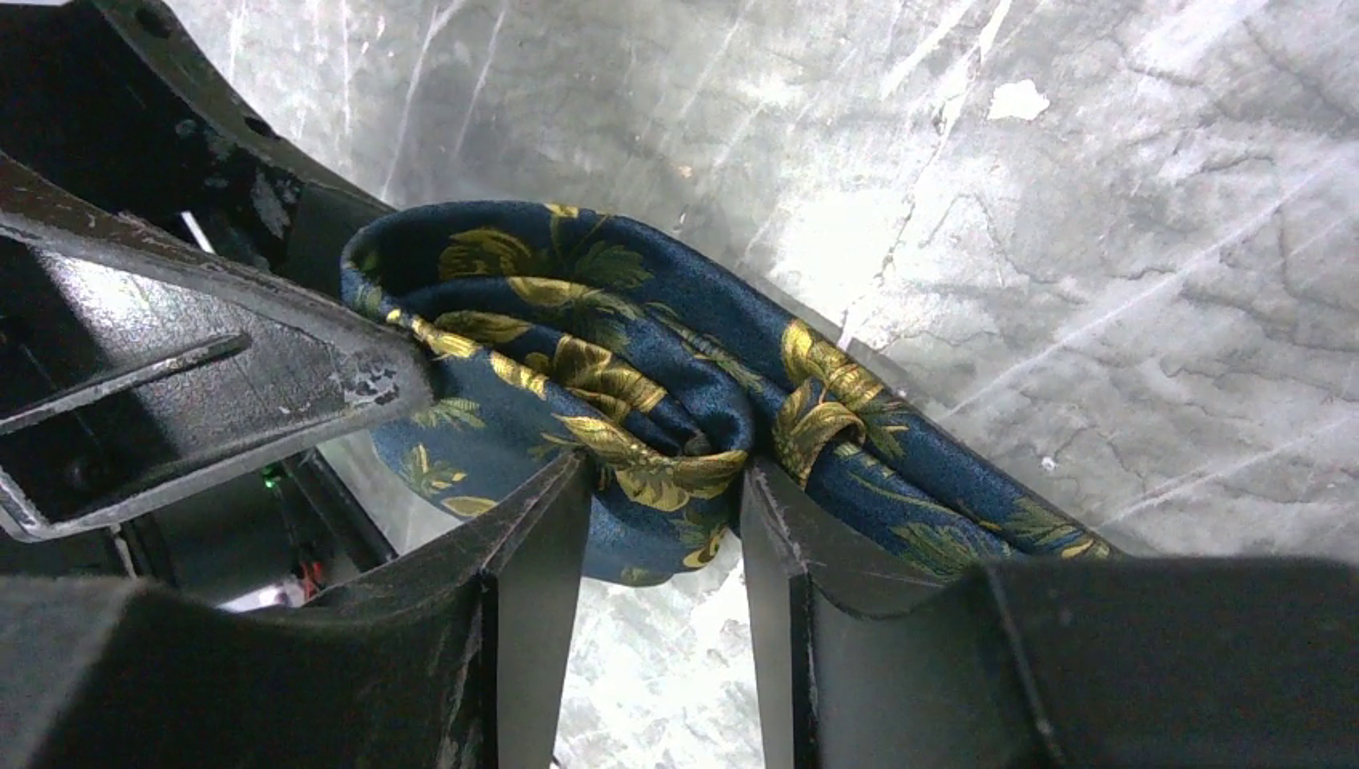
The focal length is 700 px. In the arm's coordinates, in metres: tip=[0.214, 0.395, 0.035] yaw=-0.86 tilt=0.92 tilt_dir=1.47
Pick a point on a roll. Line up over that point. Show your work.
Roll: pixel (657, 434)
Going straight down, the gripper lands at: (665, 468)
Gap right in the picture ≈ 0.005 m
Gap up in the picture ≈ 0.010 m
Picture right, in the arm's axes = (cos(yaw), sin(yaw)) = (cos(-0.86), sin(-0.86)) = (0.652, -0.758)
Picture up, in the arm's axes = (-sin(yaw), cos(yaw)) = (0.758, 0.652)
Move = gap right · picture right + gap up · picture up = 0.005 · (0.652, -0.758) + 0.010 · (0.758, 0.652) = (0.011, 0.003) m
Goal = tip + move = (0.214, 0.395) + (0.011, 0.003) = (0.225, 0.398) m
Distance to move = √(0.011² + 0.003²) = 0.011 m
Lined up to begin with (within 0.02 m)? 0.011 < 0.02, so yes
